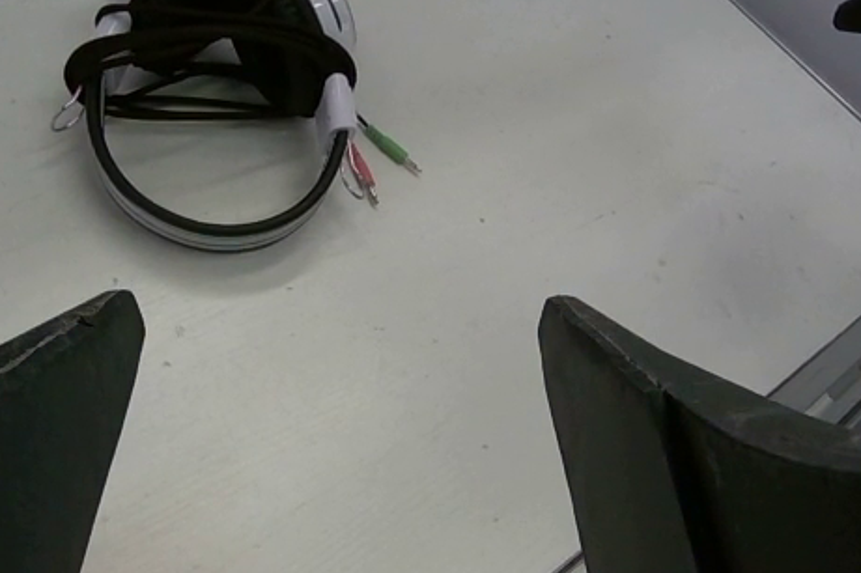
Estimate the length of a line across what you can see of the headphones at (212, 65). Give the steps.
Actual size ~ 15.8 cm
Opposite edges: (98, 14), (354, 128)
Apparent size = sqrt((354 - 98)**2 + (128 - 14)**2) = 280 px
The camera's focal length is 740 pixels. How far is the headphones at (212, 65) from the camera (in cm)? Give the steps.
Distance = focal length * actual size / apparent size = 740 * 15.8 / 280 = 41.8 cm
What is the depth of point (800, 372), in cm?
49.1
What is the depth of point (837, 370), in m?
0.50
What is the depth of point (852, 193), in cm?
61.5
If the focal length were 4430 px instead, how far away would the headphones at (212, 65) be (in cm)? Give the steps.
Distance = focal length * actual size / apparent size = 4430 * 15.8 / 280 = 250.0 cm
